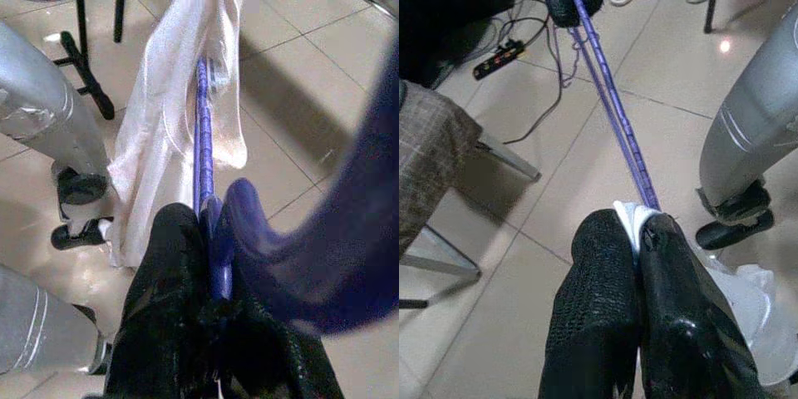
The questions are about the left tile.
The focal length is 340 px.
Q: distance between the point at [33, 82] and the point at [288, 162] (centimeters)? Around 91.5 centimeters.
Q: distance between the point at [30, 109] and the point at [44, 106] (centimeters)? Around 1.5 centimeters.
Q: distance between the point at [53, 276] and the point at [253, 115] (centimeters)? Around 82.5 centimeters.
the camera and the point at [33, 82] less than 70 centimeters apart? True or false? True.
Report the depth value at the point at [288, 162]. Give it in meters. About 1.110 meters.
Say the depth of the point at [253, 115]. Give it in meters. Approximately 1.179 meters.
